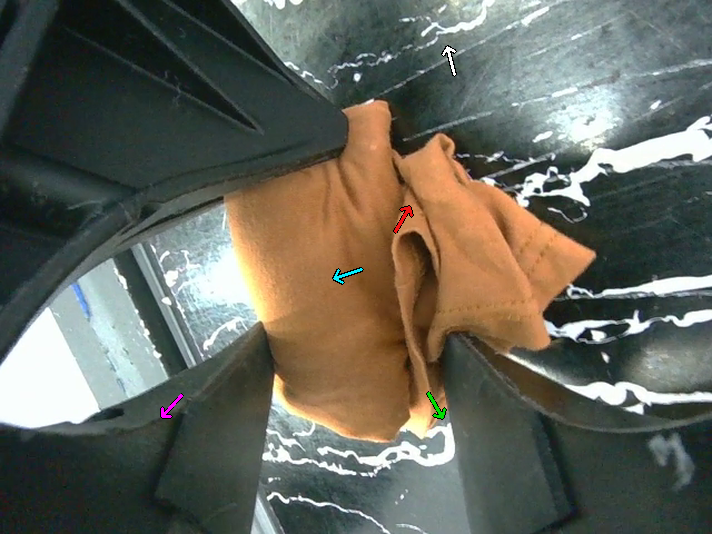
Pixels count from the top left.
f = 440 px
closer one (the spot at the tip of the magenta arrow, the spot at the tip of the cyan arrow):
spot at the tip of the magenta arrow
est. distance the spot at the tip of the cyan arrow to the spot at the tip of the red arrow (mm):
30
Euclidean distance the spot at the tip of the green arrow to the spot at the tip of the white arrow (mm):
129
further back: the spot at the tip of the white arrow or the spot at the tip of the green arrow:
spot at the tip of the green arrow
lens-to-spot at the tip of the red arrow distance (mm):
122
